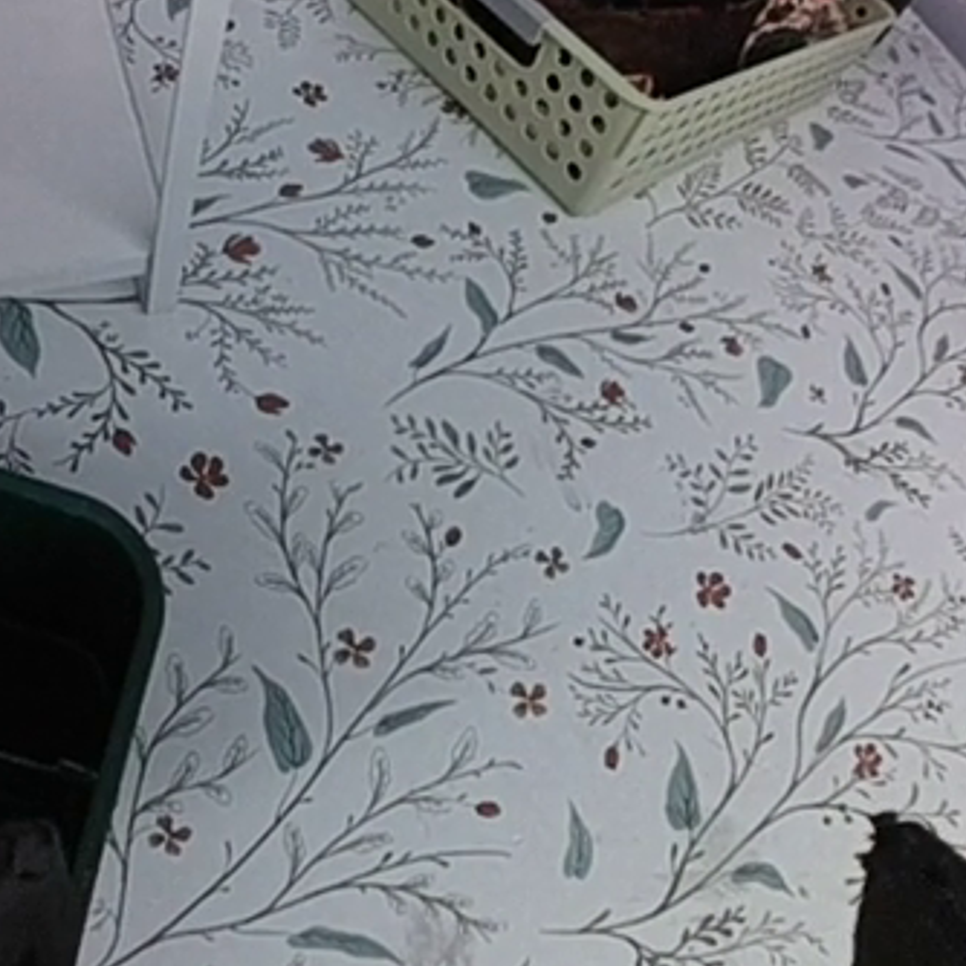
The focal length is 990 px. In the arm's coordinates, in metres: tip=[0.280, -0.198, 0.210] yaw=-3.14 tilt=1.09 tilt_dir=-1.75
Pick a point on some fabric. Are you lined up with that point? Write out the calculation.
Fabric: at (733, 516)
Going straight down, the gripper lands at: (237, 948)
Error right in the picture ≈ 0.185 m
Error up in the picture ≈ 0.174 m
Picture right, in the arm's axes = (cos(yaw), sin(yaw)) = (cos(-3.14), sin(-3.14)) = (-1.000, -0.002)
Picture up, in the arm's axes = (-sin(yaw), cos(yaw)) = (0.002, -1.000)
Move = error right * picture right + error up * picture up = 0.185 * (-1.000, -0.002) + 0.174 * (0.002, -1.000) = (-0.185, -0.174) m
Goal = tip + move = (0.280, -0.198) + (-0.185, -0.174) = (0.095, -0.372) m
Length of the move = sqrt((-0.185)^2 + (-0.174)^2) = 0.254 m
Lined up (within 0.02 m)? 0.254 >= 0.02, so no
